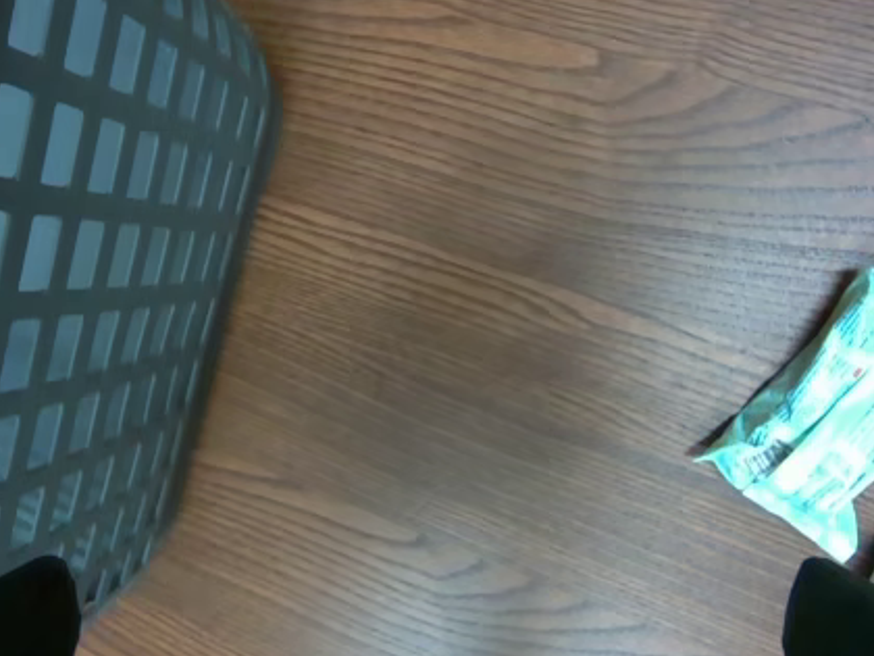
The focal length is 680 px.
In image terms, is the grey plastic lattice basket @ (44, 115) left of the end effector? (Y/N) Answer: Y
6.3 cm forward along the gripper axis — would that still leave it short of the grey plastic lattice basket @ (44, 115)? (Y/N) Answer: Y
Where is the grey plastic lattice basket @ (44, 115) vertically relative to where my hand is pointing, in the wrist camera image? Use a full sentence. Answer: The tool-frame vertical offset from the gripper line to the grey plastic lattice basket @ (44, 115) comes out to 4.9 cm up.
